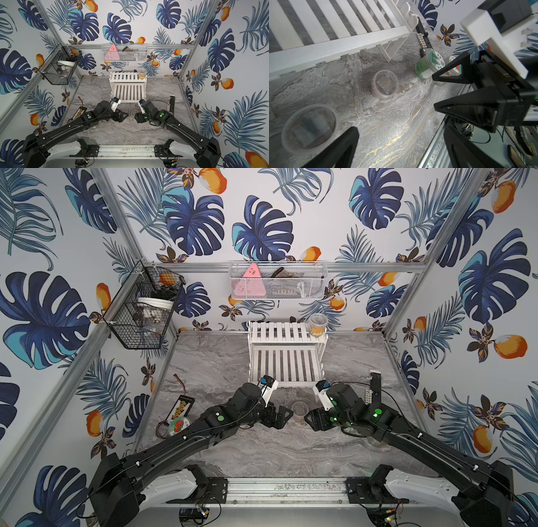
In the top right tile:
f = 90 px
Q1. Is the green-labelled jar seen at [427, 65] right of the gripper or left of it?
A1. Right, judging by the image.

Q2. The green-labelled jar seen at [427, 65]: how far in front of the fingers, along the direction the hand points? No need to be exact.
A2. Around 25 centimetres to go.

